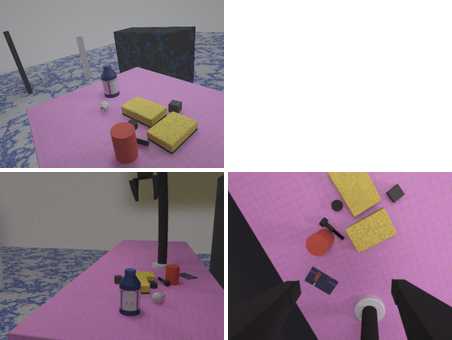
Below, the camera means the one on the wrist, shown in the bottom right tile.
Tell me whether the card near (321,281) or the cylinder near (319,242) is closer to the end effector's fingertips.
The cylinder

